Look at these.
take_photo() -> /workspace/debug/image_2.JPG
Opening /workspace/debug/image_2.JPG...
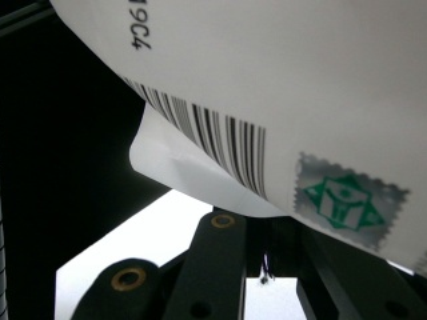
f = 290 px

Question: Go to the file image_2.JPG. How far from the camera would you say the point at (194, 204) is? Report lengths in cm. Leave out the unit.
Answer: 32

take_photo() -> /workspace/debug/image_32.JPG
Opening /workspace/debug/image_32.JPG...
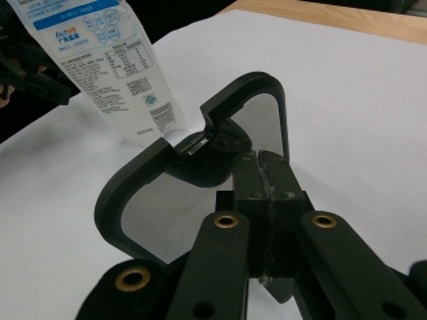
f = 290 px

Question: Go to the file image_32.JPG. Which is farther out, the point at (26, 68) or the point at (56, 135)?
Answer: point at (56, 135)

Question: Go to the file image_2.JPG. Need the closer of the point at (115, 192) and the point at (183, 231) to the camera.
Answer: point at (183, 231)

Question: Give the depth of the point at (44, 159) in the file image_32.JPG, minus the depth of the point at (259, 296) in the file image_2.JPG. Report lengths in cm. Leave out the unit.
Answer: 21

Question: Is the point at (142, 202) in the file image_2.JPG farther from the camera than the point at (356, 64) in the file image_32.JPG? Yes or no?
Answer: Yes

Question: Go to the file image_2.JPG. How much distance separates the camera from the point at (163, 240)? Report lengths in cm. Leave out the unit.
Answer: 30

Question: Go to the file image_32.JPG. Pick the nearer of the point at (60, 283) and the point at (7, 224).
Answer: point at (60, 283)

